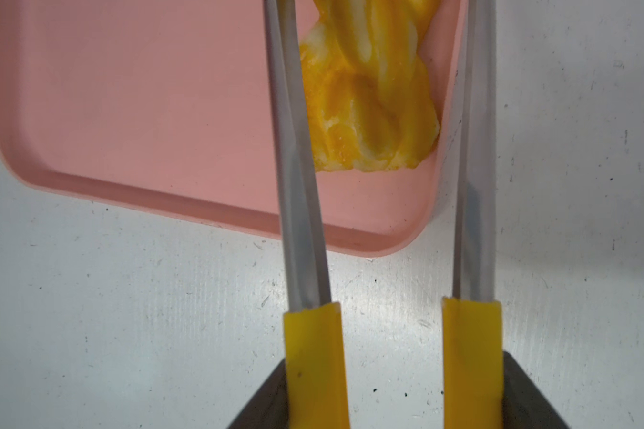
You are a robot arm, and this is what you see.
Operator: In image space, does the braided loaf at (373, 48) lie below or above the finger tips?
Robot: In the image, the braided loaf at (373, 48) is above the finger tips.
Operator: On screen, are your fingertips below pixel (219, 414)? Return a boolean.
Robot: False.
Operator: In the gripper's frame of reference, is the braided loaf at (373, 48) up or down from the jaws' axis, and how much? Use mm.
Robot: The gripper should go 74 millimeters up.
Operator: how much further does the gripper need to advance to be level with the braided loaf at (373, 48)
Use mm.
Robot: Estimated 79 millimeters.
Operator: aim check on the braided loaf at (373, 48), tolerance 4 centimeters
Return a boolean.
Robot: false
